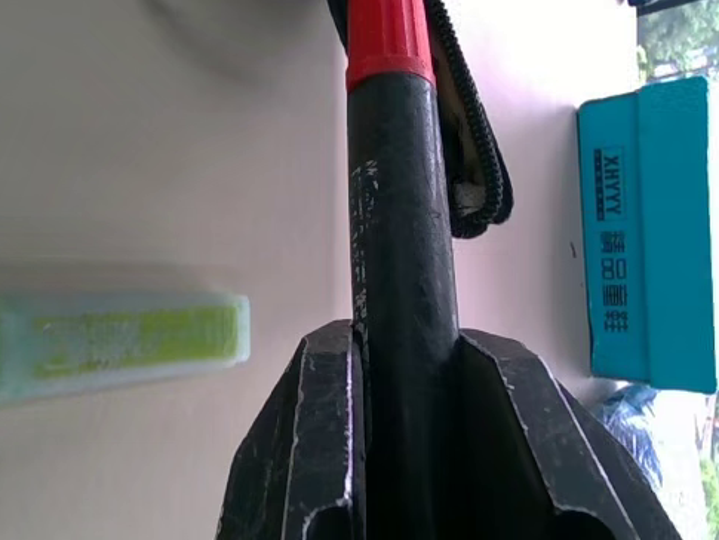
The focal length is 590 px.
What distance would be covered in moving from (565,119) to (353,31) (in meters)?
0.298

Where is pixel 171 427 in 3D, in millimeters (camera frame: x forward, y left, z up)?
(140, 45, -38)

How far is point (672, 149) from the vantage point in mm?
336

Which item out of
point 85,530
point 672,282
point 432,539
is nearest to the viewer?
point 432,539

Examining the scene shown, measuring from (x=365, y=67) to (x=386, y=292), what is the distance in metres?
0.043

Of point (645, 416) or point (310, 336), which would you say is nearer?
point (310, 336)

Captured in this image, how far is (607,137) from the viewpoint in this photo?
0.354m

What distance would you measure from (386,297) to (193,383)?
78mm

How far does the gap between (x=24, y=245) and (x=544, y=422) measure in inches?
4.11

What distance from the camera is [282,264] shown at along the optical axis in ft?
0.561

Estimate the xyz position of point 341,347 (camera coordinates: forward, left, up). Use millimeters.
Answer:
(81, 2, -11)

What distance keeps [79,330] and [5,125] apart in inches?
1.79

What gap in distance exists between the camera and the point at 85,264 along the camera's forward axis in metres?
0.126

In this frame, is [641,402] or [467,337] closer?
[467,337]

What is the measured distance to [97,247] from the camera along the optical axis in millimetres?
130

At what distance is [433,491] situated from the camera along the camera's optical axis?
0.073 meters

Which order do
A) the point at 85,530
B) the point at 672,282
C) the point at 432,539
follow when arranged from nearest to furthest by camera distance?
1. the point at 432,539
2. the point at 85,530
3. the point at 672,282

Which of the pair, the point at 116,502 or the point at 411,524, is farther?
the point at 116,502

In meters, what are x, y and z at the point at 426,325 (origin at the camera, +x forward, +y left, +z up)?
(0.085, -0.010, -0.008)

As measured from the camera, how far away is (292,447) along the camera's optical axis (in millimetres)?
61

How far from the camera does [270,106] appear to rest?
0.171 metres

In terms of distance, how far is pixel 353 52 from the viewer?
0.108 meters
